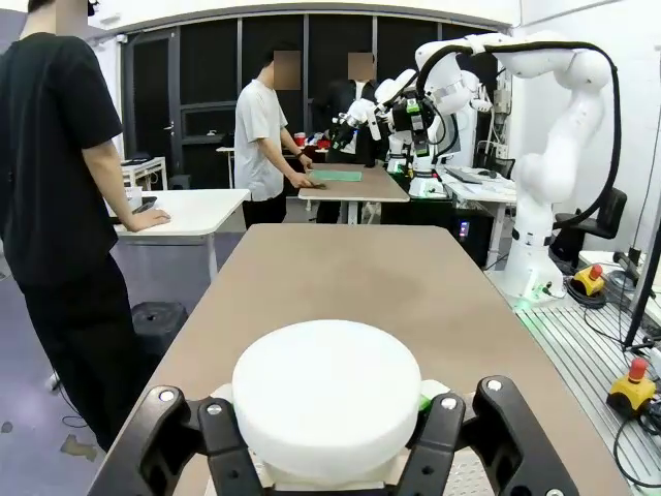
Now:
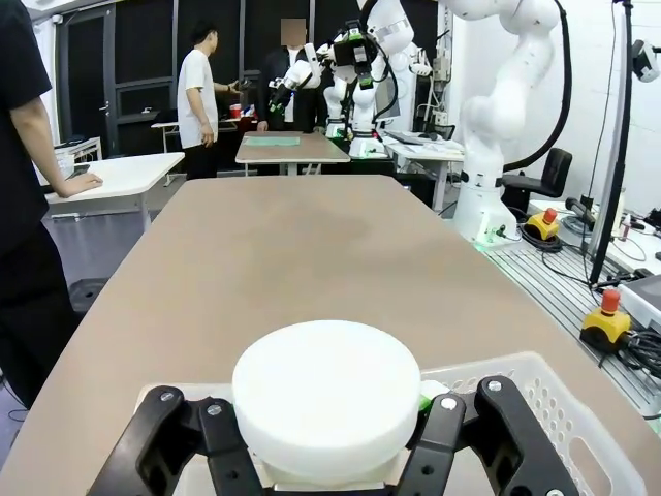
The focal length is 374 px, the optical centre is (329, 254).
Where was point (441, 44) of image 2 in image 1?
[501, 76]
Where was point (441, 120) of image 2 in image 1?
[502, 153]
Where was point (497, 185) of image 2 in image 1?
[545, 244]
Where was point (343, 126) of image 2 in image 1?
[404, 161]
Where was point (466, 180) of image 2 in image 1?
[517, 237]
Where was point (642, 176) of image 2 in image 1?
out of view
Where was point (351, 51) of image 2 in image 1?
[409, 118]
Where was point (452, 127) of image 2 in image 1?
[512, 161]
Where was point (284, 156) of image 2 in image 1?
[345, 194]
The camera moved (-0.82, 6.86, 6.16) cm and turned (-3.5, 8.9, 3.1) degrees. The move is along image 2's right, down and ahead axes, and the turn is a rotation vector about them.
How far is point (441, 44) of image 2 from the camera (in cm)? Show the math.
Same point in image 1: (501, 76)
Lens distortion: too large to triangulate
Estimated depth ~ 427.0 cm
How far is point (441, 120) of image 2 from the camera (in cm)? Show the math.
Same point in image 1: (502, 153)
Lens distortion: too large to triangulate
Estimated depth ~ 461.9 cm
